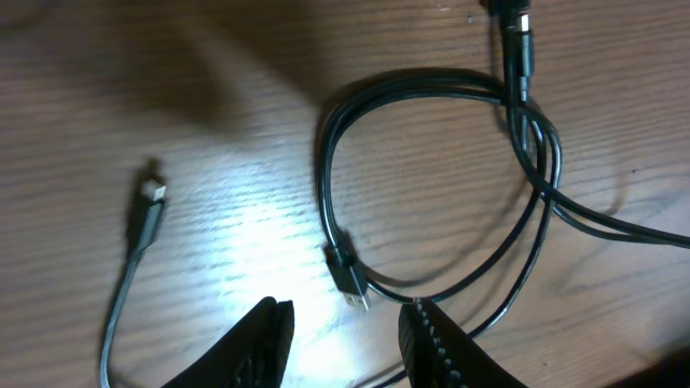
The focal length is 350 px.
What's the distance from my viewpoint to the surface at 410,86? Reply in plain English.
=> The distance between the lens and the surface at 410,86 is 146 mm.
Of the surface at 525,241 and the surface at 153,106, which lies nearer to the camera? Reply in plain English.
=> Measured from the camera, the closer of the surface at 525,241 and the surface at 153,106 is the surface at 153,106.
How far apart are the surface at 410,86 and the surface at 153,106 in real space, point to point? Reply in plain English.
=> The surface at 410,86 and the surface at 153,106 are 98 mm apart.
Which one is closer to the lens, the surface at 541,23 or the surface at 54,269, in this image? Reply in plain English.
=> Of the surface at 54,269 and the surface at 541,23, the one nearer the lens is the surface at 54,269.
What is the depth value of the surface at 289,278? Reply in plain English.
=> The camera is separated from the surface at 289,278 by 166 mm.
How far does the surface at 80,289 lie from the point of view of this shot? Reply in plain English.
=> From the lens, the surface at 80,289 is about 137 mm away.
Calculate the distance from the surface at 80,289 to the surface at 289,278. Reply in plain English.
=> distance from the surface at 80,289 to the surface at 289,278 is roughly 83 mm
